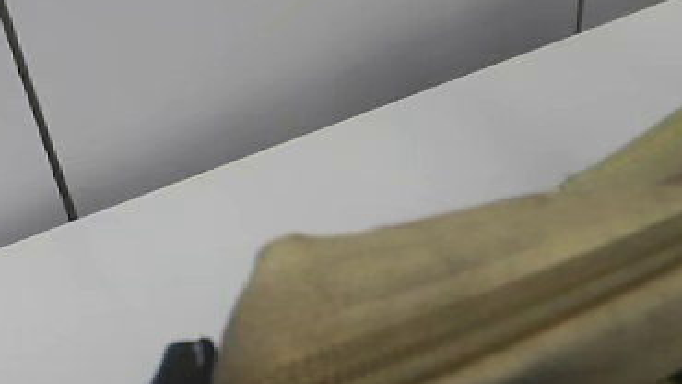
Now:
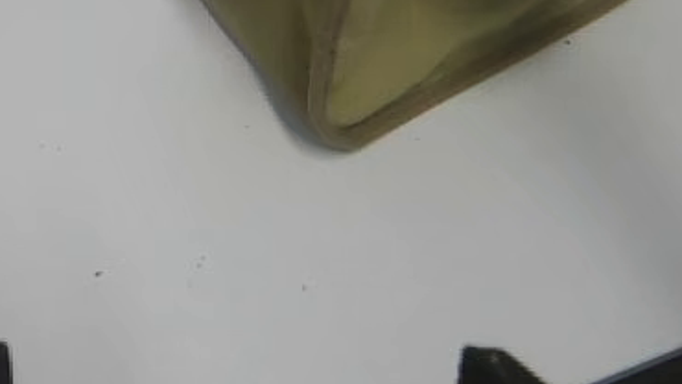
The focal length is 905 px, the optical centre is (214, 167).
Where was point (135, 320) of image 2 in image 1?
out of view
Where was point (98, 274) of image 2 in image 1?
out of view
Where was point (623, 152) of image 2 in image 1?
out of view
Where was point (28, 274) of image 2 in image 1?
out of view
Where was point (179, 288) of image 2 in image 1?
out of view
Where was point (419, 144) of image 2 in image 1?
out of view
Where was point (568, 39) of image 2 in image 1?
out of view
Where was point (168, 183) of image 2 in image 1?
out of view
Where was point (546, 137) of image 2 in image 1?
out of view
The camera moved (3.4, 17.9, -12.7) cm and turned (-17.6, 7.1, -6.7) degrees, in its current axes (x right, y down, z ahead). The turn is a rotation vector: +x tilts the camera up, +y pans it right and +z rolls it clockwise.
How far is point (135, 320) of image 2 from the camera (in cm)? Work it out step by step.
In image 1: out of view, so can't triangulate
Depth: about 36.5 cm
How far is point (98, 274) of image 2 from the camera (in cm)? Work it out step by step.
In image 1: out of view, so can't triangulate
Depth: about 37.7 cm
